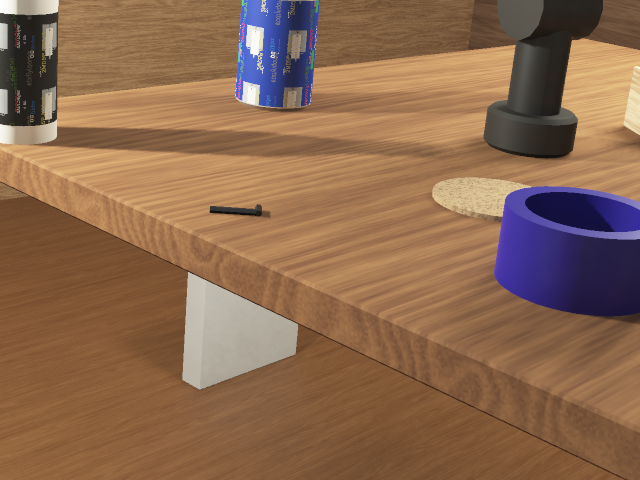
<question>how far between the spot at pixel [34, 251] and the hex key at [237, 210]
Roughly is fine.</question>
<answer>2314 mm</answer>
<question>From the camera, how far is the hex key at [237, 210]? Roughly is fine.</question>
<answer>770 mm</answer>
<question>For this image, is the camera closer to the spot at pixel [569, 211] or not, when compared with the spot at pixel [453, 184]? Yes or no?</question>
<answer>Yes</answer>
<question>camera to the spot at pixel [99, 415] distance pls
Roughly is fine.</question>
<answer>2191 mm</answer>
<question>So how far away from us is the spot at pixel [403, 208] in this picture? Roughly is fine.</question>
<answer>818 mm</answer>
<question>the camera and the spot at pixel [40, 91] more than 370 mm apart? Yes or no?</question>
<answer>Yes</answer>
